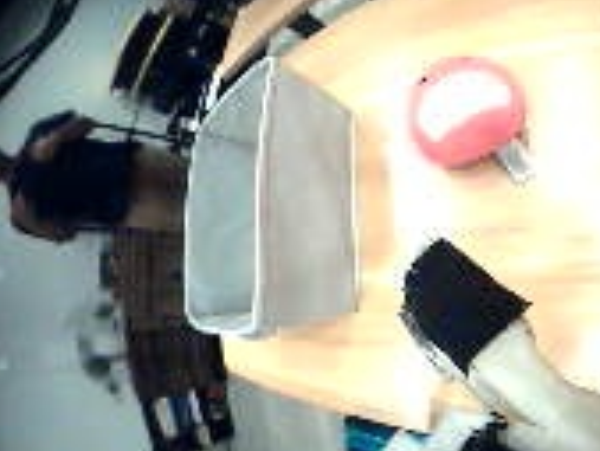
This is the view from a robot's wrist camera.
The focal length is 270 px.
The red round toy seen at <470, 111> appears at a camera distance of 7.8 inches.
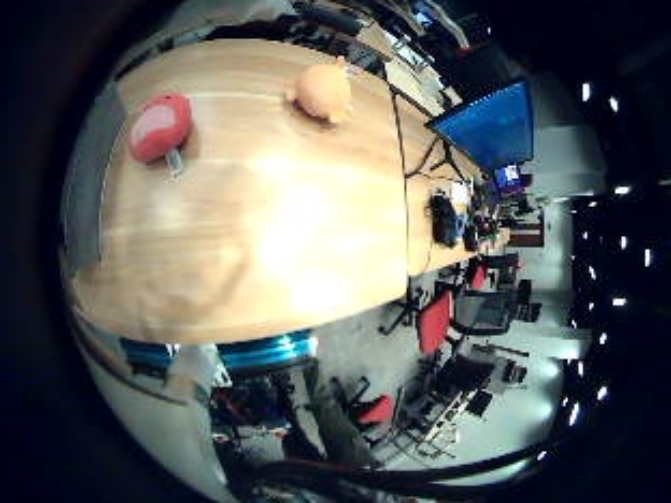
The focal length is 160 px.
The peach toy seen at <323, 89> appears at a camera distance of 8.0 inches.
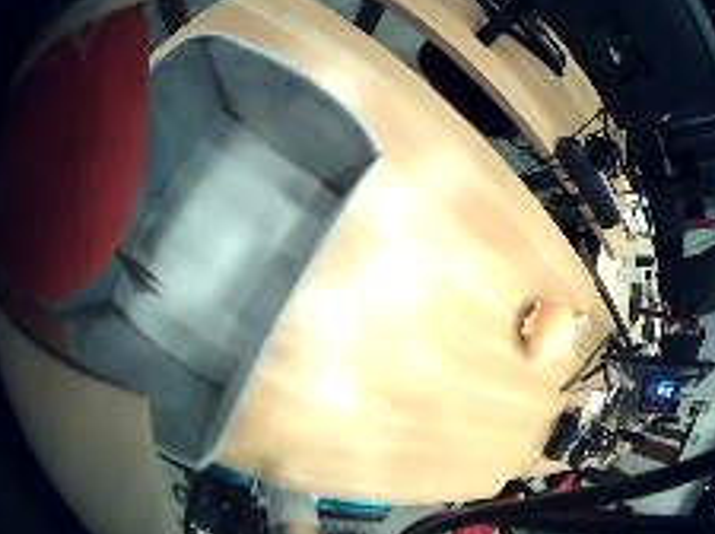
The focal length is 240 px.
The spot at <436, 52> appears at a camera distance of 22.4 inches.
